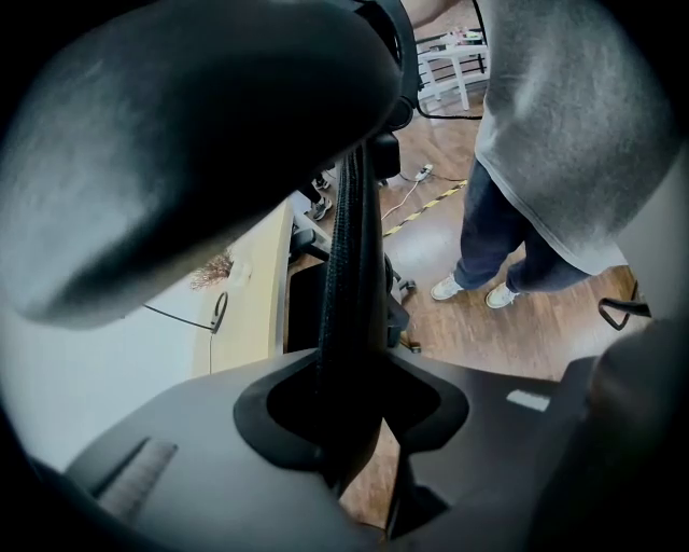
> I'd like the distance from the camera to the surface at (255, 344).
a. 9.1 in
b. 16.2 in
b
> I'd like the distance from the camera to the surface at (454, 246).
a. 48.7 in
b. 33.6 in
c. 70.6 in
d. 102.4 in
b
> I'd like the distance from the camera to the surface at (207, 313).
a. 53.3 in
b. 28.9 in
b
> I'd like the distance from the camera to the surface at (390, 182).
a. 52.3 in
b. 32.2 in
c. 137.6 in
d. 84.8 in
a
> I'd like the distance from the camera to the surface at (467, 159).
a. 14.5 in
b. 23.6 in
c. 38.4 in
c
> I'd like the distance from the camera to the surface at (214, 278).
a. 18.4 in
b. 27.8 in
a
